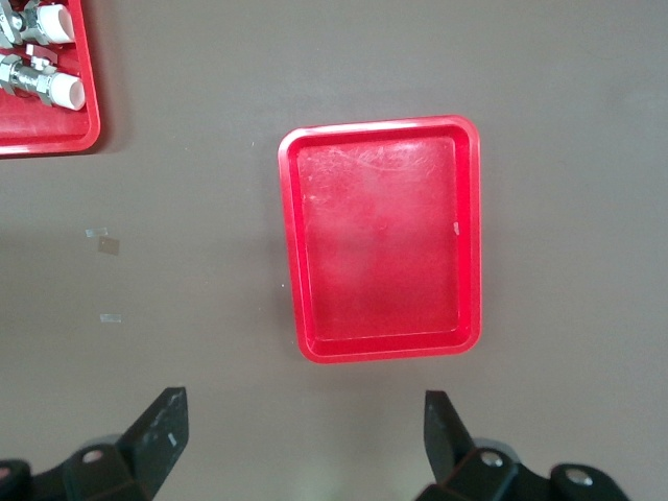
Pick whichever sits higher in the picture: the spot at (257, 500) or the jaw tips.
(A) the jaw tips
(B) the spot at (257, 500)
(A) the jaw tips
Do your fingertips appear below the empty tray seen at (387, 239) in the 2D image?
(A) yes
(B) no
(A) yes
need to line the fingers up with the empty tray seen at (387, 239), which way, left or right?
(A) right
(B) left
(A) right
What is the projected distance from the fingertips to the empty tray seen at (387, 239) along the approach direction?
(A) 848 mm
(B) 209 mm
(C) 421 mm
(C) 421 mm
